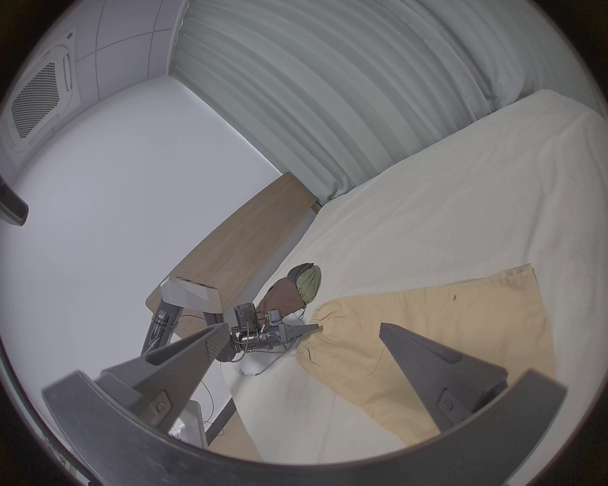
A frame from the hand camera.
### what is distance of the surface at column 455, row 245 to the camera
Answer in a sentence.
The depth of the surface at column 455, row 245 is 10.8 in.

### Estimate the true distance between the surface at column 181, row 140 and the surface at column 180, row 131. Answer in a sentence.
The distance of the surface at column 181, row 140 from the surface at column 180, row 131 is about 4.5 in.

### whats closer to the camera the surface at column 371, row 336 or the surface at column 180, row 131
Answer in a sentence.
Between the surface at column 371, row 336 and the surface at column 180, row 131, the one closer to the camera is the surface at column 371, row 336.

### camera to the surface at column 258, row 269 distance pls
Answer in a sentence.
From the viewpoint of this photo, the surface at column 258, row 269 is 42.5 in away.

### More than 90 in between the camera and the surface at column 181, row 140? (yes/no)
no

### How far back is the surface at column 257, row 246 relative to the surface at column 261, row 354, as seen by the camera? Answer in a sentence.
The depth gap between the surface at column 261, row 354 and the farther surface at column 257, row 246 is 26.4 in.

